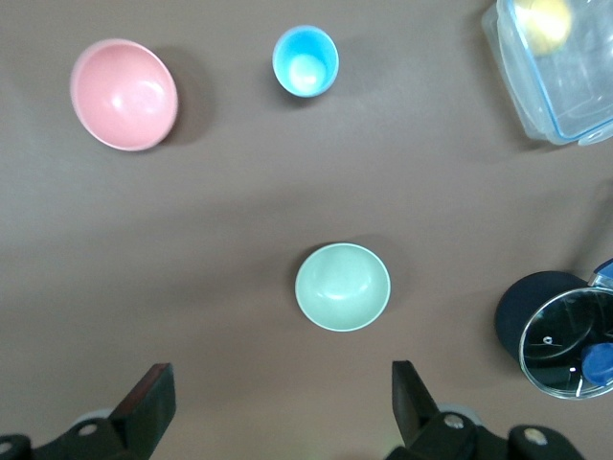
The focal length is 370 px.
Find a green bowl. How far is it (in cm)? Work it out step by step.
Location: (343, 287)
Endpoints: (295, 287), (390, 287)
Span in the image = 390 - 295 = 95 px
Real span ≈ 14.3 cm
Distance from the camera = focal length * real span / span in the image = 370 * 14.3 / 95 = 55.7 cm
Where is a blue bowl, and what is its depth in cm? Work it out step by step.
Location: (305, 55)
Endpoints: (276, 76), (334, 47)
Span in the image = sqrt((334 - 276)^2 + (76 - 47)^2) = 65 px
Real span ≈ 8.3 cm
Distance from the camera = focal length * real span / span in the image = 370 * 8.3 / 65 = 47.2 cm
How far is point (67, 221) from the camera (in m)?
0.57
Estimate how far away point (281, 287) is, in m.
0.59
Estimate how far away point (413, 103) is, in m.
0.52
